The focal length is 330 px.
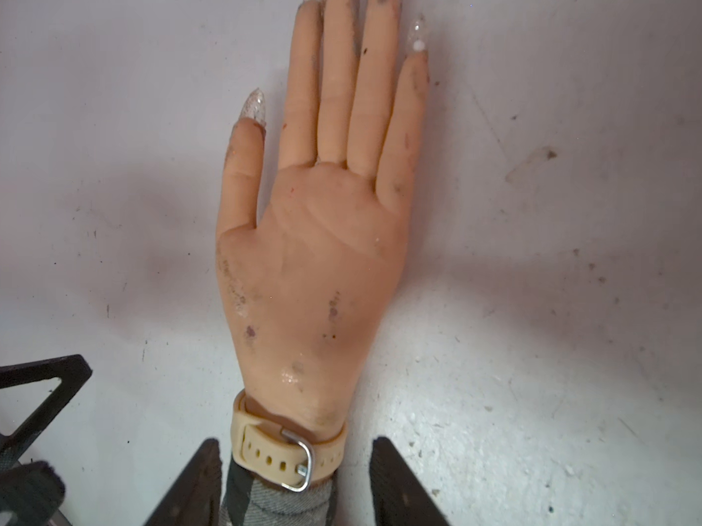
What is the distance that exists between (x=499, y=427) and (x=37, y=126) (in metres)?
0.45

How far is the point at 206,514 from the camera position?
7.6 centimetres

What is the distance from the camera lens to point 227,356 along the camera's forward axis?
0.20m

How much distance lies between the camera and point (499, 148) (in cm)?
13.8

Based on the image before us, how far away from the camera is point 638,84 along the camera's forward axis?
0.12 metres

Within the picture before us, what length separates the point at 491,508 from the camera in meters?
0.14

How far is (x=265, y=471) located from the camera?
0.425 feet

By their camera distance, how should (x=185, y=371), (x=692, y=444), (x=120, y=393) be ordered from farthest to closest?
(x=120, y=393), (x=185, y=371), (x=692, y=444)

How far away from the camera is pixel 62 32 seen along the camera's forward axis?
266 mm

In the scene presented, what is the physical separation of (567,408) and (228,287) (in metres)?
0.14

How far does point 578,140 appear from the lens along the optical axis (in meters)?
0.13

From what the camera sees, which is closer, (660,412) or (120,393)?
(660,412)

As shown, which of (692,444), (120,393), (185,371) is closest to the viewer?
(692,444)

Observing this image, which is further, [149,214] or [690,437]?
[149,214]

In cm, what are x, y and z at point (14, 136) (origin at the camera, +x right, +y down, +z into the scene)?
(-37.3, -13.1, 31.7)

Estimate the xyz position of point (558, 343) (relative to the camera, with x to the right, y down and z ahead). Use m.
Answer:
(0.074, 0.028, 0.134)

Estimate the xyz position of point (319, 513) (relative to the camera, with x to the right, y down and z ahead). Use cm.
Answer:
(-1.4, 10.0, 13.9)

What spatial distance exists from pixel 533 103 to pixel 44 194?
405mm

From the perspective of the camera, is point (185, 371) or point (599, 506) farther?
point (185, 371)

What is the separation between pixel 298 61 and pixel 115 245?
0.21 meters

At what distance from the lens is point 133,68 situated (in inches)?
8.89

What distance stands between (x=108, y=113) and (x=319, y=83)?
8.15 inches

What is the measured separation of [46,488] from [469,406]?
0.16 meters
